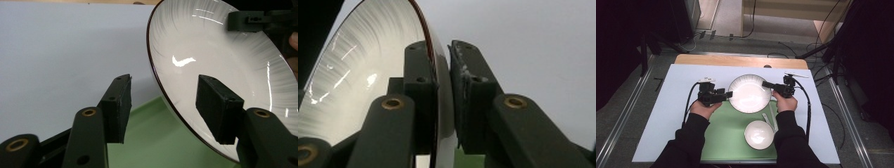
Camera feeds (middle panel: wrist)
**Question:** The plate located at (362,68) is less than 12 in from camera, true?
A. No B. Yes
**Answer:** B.

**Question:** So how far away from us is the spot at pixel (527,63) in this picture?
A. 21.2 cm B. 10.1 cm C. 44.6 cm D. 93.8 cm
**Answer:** A.

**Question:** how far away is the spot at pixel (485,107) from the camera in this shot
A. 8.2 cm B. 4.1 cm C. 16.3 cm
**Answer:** A.

